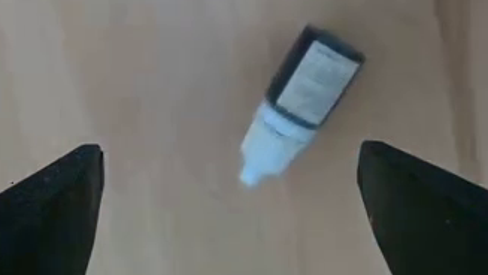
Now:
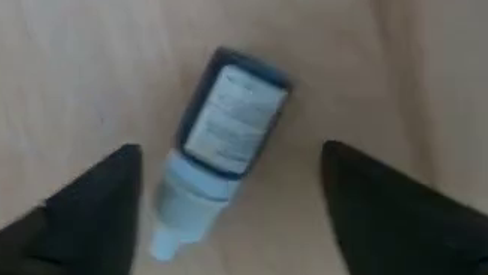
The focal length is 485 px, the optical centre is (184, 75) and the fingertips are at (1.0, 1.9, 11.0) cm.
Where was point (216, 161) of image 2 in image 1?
[299, 113]
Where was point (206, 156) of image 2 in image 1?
[292, 109]
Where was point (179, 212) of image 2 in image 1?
[265, 151]
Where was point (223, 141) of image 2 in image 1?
[305, 99]
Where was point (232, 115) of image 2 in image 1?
[315, 80]
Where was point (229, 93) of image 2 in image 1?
[314, 62]
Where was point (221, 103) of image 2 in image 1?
[307, 70]
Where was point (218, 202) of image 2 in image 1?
[298, 145]
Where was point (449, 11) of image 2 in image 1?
out of view
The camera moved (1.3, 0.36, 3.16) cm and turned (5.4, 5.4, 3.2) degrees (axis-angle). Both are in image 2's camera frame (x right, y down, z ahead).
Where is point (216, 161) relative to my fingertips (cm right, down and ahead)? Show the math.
Match in image 1: (299, 113)
Lens distortion: small
Corrected for the turn = (299, 113) rotated by (-5.4, -5.4, -3.2) degrees = (256, 153)
Parallax in x = 256 - 216 = 40 px
Pixels from centre = 256 - 184 = 72 px
Depth = (focal length * move right - pixels from centre * move ahead) / parallax = (485 * 1.3 - 72 * 3.16) / 40 = (630.5 - 227.52) / 40 = 402.98 / 40 = 10.1 cm
Right of the camera = (x - centre x) * depth / focal length = (216 - 184) * 10.1 / 485 = 0.7 cm
Down from the camera = (y - centre y) * depth / focal length = (161 - 75) * 10.1 / 485 = 1.8 cm
Offset = (right, down, depth) - fingertips = (0.7, 1.8, 10.1) - (1.0, 1.9, 11.0) = (-0.3, -0.1, -0.9) cm
Would closing now pinch that exact spot? yes
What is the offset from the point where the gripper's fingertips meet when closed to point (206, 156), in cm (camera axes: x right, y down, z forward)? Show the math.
Match in image 1: (292, 109)
Lens distortion: small
Corrected for the turn = (292, 109) rotated by (-5.4, -5.4, -3.2) degrees = (249, 150)
Parallax in x = 249 - 206 = 43 px
Pixels from centre = 249 - 184 = 65 px
Depth = (focal length * move right - pixels from centre * move ahead) / parallax = (485 * 1.3 - 65 * 3.16) / 43 = (630.5 - 205.4) / 43 = 425.1 / 43 = 9.9 cm
Right of the camera = (x - centre x) * depth / focal length = (206 - 184) * 9.9 / 485 = 0.4 cm
Down from the camera = (y - centre y) * depth / focal length = (156 - 75) * 9.9 / 485 = 1.7 cm
Offset = (right, down, depth) - fingertips = (0.4, 1.7, 9.9) - (1.0, 1.9, 11.0) = (-0.6, -0.2, -1.1) cm
Would closing now pinch that exact spot? yes
